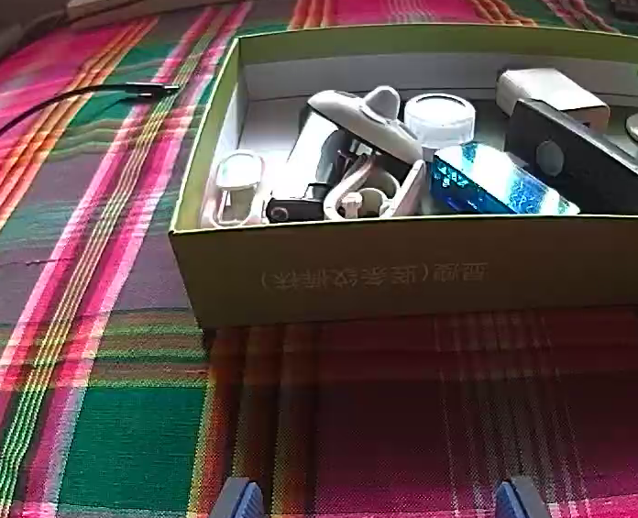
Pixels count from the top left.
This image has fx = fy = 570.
pixel column 126, row 450-pixel column 584, row 199 closer to camera - Pixel column 126, row 450
pixel column 539, row 450 depth - 0.124 meters
pixel column 517, row 219 z distance from camera - 0.132 meters
